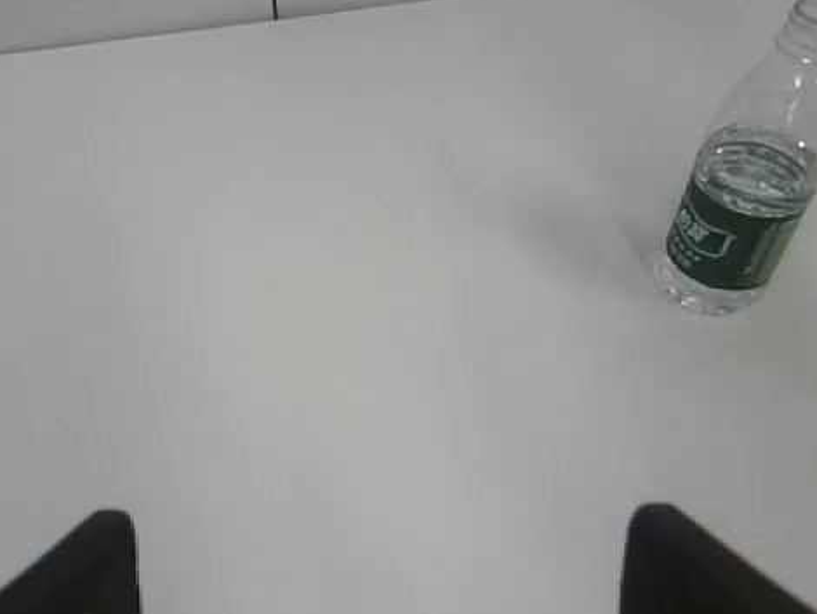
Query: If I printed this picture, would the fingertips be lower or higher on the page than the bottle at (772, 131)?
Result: lower
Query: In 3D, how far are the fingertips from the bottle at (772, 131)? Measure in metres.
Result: 0.378 m
